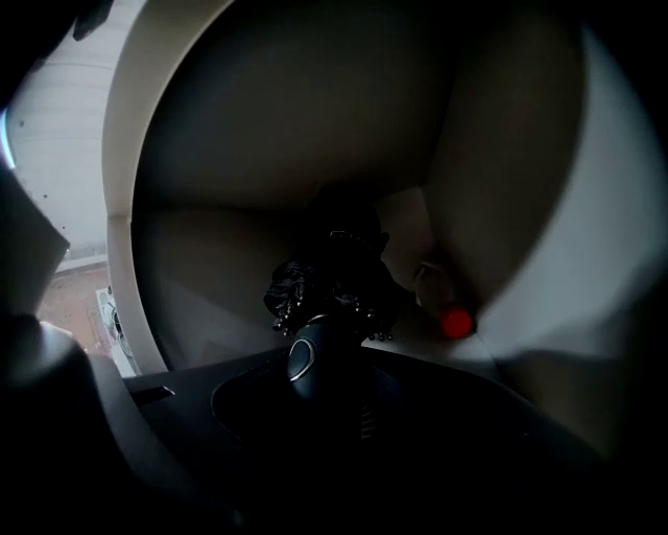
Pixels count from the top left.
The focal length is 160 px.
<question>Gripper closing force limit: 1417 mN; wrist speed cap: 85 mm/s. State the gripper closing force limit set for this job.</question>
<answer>1417 mN</answer>
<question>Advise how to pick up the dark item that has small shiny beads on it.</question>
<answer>Grip it gently by its soft part and lift slowly so the beads don't snag or come off.</answer>
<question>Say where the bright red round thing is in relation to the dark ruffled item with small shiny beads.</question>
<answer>It is to the right of the dark beaded item, inside the same pale enclosure.</answer>
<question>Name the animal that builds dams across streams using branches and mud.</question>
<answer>The beaver</answer>
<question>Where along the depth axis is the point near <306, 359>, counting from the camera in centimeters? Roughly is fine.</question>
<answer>8 cm</answer>
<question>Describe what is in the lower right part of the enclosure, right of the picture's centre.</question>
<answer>A red, rounded object or end</answer>
